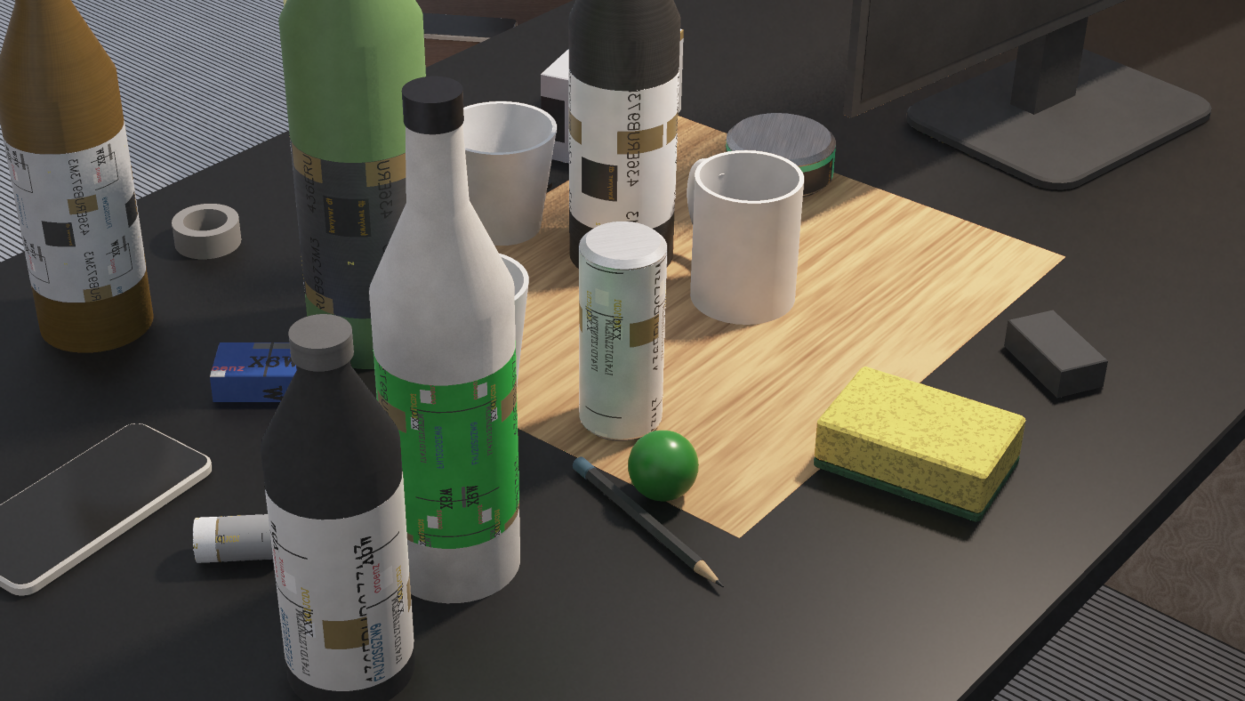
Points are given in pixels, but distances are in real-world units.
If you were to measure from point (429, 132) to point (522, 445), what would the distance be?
313mm

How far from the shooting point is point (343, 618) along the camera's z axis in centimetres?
95.8

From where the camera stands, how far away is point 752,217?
1.259 m

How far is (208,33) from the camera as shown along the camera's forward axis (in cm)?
380.9

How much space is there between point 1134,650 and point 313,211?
4.882 feet

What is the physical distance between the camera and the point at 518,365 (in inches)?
46.85

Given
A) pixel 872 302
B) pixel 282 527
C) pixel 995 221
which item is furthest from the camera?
pixel 995 221

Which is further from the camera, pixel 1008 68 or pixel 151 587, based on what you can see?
pixel 1008 68

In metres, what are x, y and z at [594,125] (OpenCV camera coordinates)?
(-0.019, -0.153, 1.289)

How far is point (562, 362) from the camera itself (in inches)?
49.83

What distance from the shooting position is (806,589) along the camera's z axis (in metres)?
1.080

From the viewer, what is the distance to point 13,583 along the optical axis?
1.063 metres

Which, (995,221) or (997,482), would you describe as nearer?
(997,482)

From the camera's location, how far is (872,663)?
3.379 ft

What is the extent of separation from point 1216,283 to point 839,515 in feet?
1.313

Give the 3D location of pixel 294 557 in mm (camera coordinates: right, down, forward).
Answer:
(-163, 103, 941)

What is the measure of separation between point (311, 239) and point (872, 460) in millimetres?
384
